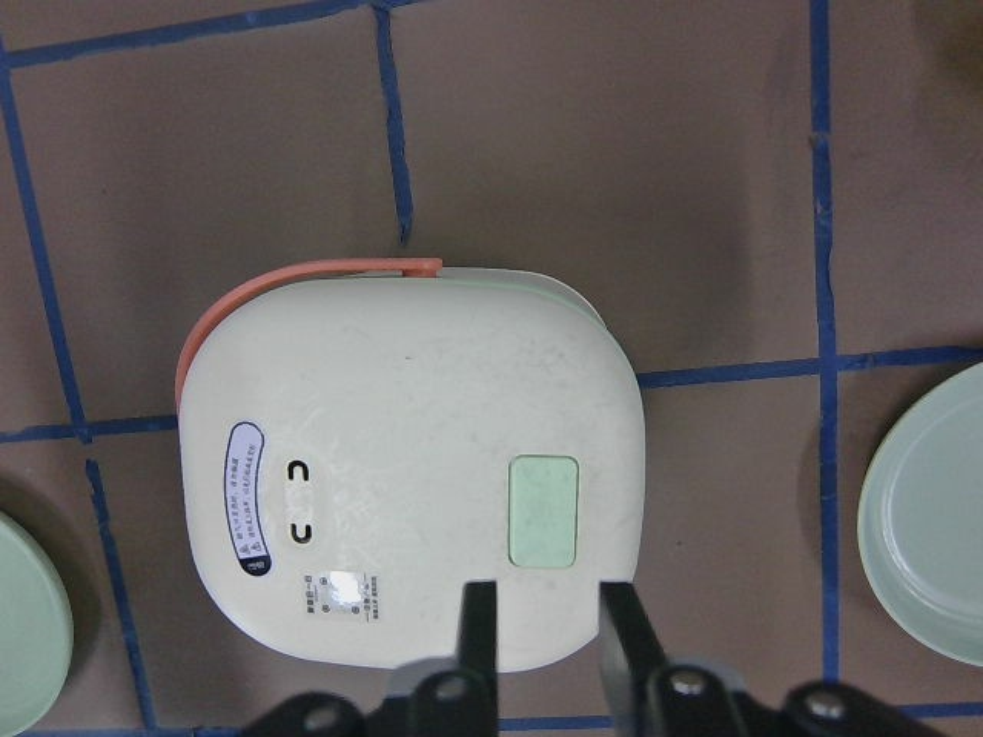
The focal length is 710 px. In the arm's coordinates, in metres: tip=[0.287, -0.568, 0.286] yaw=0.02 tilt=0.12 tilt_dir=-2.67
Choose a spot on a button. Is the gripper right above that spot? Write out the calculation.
Button: at (544, 482)
Spot straight below the gripper: (559, 486)
Error right in the picture ≈ -0.006 m
Error up in the picture ≈ 0.001 m
Picture right, in the arm's axes = (cos(yaw), sin(yaw)) = (cos(0.02), sin(0.02)) = (1.000, 0.020)
Picture up, in the arm's axes = (-sin(yaw), cos(yaw)) = (-0.020, 1.000)
Move = error right · picture right + error up · picture up = -0.006 · (1.000, 0.020) + 0.001 · (-0.020, 1.000) = (-0.006, 0.001) m
Target = tip + move = (0.287, -0.568) + (-0.006, 0.001) = (0.281, -0.567) m
Length of the move = √((-0.006)² + 0.001²) = 0.006 m
Lined up (within 0.02 m)? 0.006 < 0.02, so yes
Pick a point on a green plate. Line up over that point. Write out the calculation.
Green plate: at (919, 525)
Spot straight below the gripper: (559, 486)
Error right in the picture ≈ 0.212 m
Error up in the picture ≈ -0.080 m
Picture right, in the arm's axes = (cos(yaw), sin(yaw)) = (cos(0.02), sin(0.02)) = (1.000, 0.020)
Picture up, in the arm's axes = (-sin(yaw), cos(yaw)) = (-0.020, 1.000)
Move = error right · picture right + error up · picture up = 0.212 · (1.000, 0.020) + (-0.080) · (-0.020, 1.000) = (0.214, -0.076) m
Target = tip + move = (0.287, -0.568) + (0.214, -0.076) = (0.501, -0.644) m
Length of the move = √(0.214² + (-0.076)²) = 0.227 m
Lined up before moving (within 0.02 m)? 0.227 ≥ 0.02, so no
